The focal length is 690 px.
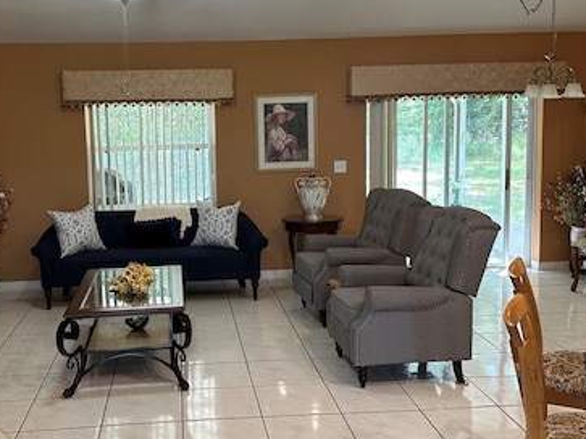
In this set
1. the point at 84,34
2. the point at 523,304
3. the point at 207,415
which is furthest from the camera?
the point at 84,34

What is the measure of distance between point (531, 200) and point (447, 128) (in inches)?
45.5

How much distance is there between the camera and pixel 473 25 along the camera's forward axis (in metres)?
6.85

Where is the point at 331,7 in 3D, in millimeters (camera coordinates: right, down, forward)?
(338, -1894, 6120)

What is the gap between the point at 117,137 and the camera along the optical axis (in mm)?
6701

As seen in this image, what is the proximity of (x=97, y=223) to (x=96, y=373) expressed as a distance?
2236 millimetres

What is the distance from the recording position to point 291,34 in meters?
6.71

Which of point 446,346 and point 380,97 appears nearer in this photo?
point 446,346

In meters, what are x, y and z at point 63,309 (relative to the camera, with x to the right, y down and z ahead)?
(-2.06, 0.81, 6.03)

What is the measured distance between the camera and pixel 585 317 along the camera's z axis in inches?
229

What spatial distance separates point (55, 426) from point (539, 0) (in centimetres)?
535

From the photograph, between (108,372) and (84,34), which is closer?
(108,372)

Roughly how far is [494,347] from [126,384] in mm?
2587

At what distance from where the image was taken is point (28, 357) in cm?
474

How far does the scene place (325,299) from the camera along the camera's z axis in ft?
17.6

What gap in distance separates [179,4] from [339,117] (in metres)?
2.05

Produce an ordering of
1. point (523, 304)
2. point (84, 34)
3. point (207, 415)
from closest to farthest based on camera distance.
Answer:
point (523, 304)
point (207, 415)
point (84, 34)

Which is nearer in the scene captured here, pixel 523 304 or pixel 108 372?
pixel 523 304

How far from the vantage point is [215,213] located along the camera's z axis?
21.2 ft

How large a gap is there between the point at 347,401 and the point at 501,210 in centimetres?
418

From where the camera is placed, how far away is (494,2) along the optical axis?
6.27m

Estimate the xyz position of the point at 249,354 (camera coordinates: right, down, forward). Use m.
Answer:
(-0.31, 0.94, 4.83)

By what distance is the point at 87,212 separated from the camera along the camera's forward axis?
6.27 meters
